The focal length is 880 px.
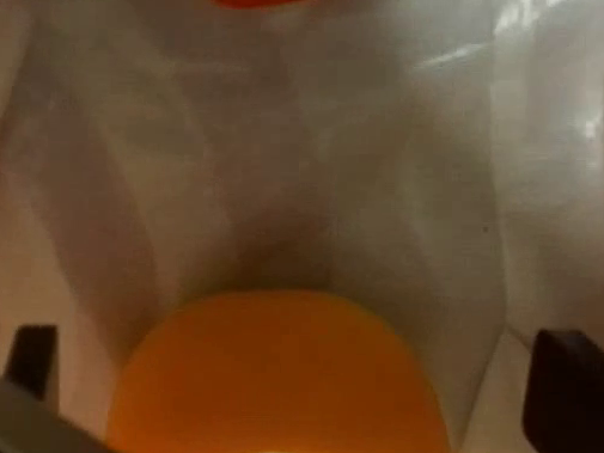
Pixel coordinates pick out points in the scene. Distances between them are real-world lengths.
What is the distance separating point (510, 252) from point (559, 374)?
0.037 metres

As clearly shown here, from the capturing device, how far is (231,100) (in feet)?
0.575

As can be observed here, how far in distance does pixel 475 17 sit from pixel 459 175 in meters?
0.031

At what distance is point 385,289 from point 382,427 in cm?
3.5

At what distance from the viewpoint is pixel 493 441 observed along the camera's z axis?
0.211 meters

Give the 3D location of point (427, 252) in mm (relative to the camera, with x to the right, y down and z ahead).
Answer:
(25, 6, 192)

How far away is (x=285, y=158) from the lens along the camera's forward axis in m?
0.181

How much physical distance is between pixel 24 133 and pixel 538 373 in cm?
10.9

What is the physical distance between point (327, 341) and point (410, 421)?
0.021 m

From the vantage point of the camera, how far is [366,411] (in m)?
0.168

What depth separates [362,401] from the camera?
169 mm

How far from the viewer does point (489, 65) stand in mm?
179

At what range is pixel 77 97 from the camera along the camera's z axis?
0.173 meters

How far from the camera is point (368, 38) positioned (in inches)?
6.83

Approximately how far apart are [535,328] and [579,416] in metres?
0.048

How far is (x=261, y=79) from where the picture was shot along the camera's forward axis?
174 millimetres

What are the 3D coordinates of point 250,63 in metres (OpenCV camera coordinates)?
(-0.010, -0.032, 0.173)

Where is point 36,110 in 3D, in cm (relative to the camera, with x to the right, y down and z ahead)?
(-5.4, -2.4, 17.4)
